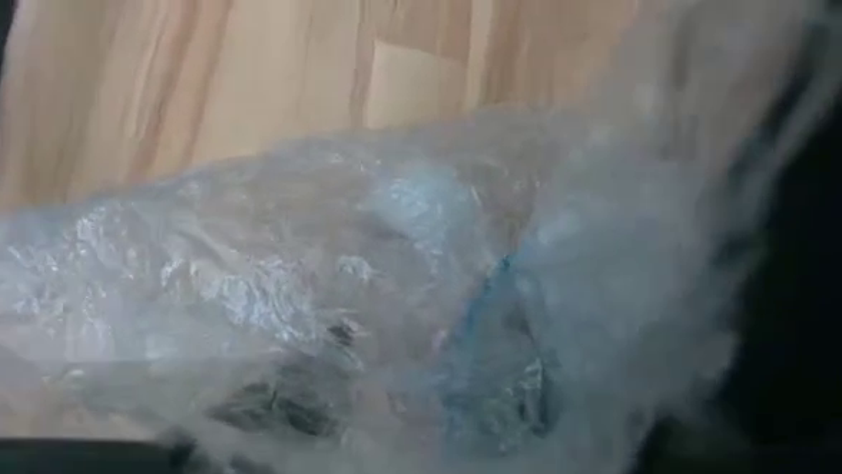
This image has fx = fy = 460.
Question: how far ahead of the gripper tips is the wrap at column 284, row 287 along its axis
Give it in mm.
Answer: About 67mm.

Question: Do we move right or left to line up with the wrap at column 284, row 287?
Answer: It's left for the wrap at column 284, row 287.

